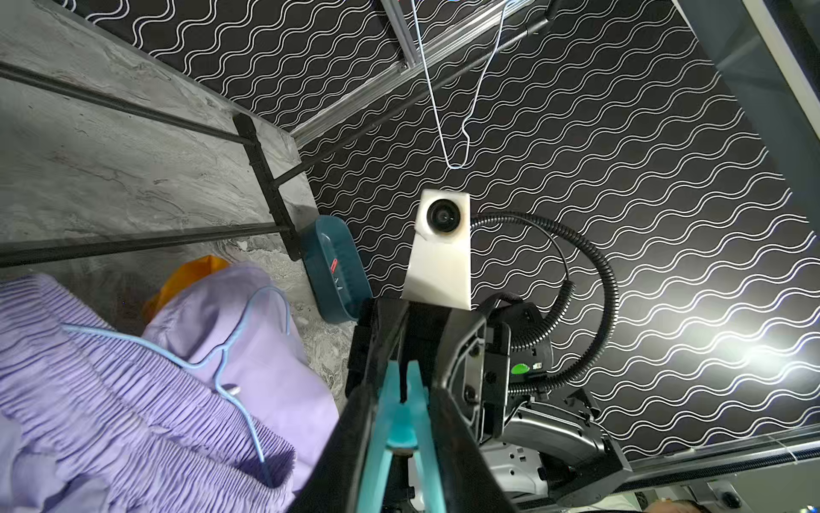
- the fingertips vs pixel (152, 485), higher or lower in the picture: higher
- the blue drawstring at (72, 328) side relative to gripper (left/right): left
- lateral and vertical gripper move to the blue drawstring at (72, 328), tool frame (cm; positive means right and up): [-20.9, -3.9]
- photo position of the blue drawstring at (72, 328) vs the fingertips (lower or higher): higher
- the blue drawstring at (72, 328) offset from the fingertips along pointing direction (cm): 7.6
